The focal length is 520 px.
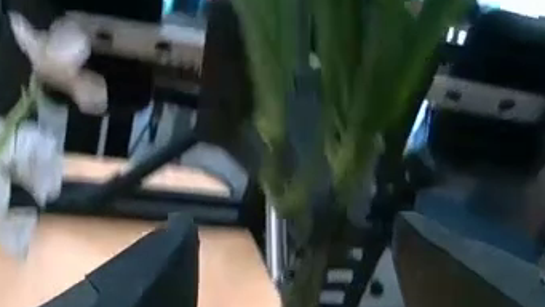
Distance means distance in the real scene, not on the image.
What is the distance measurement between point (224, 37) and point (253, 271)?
1.815ft

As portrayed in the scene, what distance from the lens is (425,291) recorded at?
9.2cm

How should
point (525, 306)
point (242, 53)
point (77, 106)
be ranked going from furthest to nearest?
point (77, 106) → point (242, 53) → point (525, 306)

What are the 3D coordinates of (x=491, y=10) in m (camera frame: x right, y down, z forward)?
(0.073, -0.048, 0.176)

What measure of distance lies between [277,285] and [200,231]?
0.140 meters

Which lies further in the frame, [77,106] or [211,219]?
[211,219]

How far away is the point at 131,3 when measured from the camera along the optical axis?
0.562 feet

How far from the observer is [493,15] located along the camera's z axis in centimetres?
17.6

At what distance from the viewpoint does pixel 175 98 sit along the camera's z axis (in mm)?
200

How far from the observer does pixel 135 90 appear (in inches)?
7.66

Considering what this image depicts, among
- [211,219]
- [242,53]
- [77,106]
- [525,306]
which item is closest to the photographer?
[525,306]

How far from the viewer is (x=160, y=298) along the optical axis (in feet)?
0.250

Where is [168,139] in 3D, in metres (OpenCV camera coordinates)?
(-0.138, -0.018, 0.677)

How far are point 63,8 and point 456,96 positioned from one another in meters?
0.140

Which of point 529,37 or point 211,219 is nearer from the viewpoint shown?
point 529,37

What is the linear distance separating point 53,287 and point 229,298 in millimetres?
198

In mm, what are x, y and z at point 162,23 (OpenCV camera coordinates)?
(-39, -45, 179)

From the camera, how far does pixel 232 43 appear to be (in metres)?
0.163

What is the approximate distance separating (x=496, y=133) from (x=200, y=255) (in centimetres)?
52.3

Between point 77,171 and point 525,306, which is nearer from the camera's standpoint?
point 525,306

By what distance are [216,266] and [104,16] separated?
0.527 meters

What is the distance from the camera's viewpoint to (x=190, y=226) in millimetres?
97

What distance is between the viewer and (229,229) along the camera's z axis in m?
0.757
